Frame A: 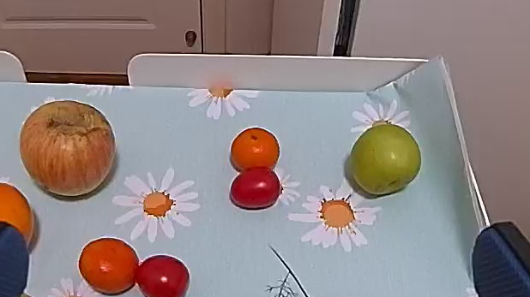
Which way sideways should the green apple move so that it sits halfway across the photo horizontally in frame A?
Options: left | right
left
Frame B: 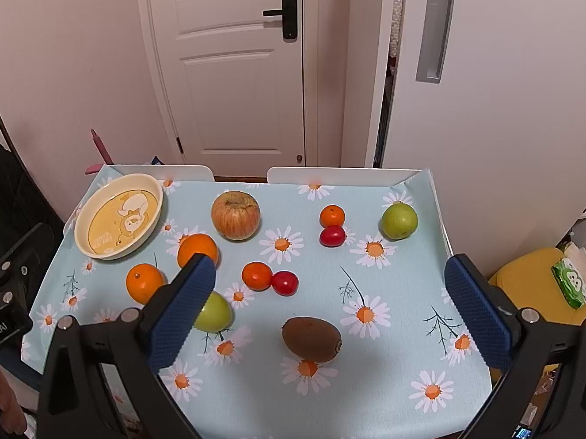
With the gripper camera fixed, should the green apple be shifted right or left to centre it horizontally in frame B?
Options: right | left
left
